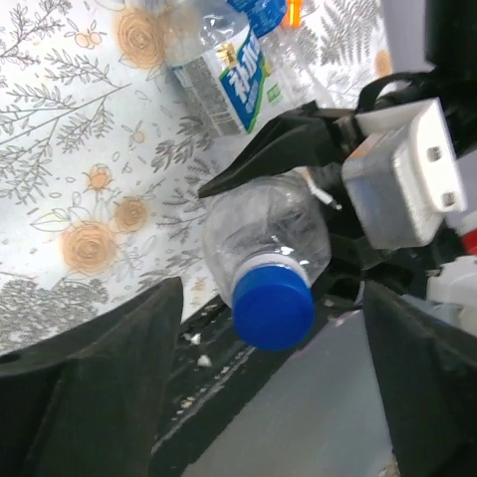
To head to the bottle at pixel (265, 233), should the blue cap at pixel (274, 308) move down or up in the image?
up
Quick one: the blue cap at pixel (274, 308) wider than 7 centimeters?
no
